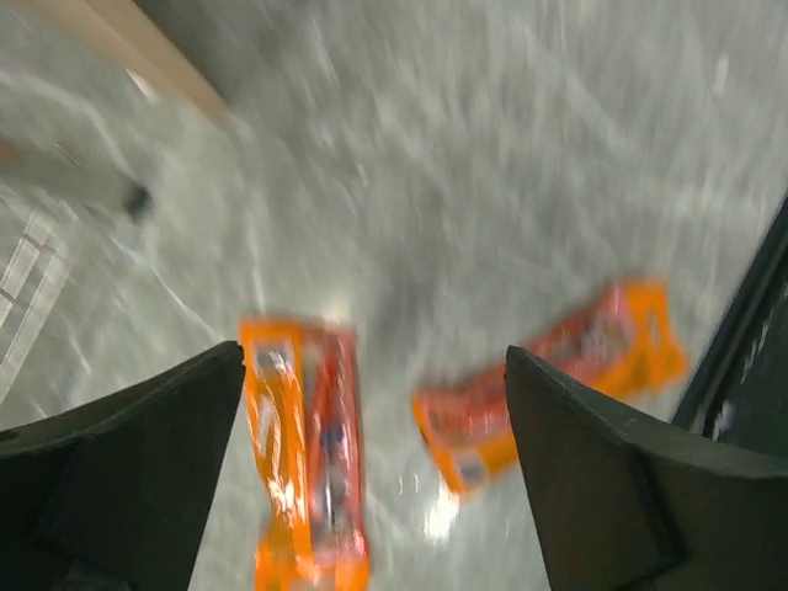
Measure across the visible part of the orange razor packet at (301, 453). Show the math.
Real span ≈ 6.7 cm
Opposite edges: (255, 457), (361, 450)
Span in the image = √((361 - 255)² + (457 - 450)²) = 106 px
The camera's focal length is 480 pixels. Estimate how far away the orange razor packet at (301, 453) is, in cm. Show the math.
Distance from the camera = focal length × real span / span in the image = 480 × 6.7 / 106 = 30.3 cm
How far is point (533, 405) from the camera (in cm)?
11.9
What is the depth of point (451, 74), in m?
0.318
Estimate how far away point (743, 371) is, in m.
0.311
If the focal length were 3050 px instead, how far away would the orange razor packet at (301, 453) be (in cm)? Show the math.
Distance from the camera = focal length × real span / span in the image = 3050 × 6.7 / 106 = 192.8 cm
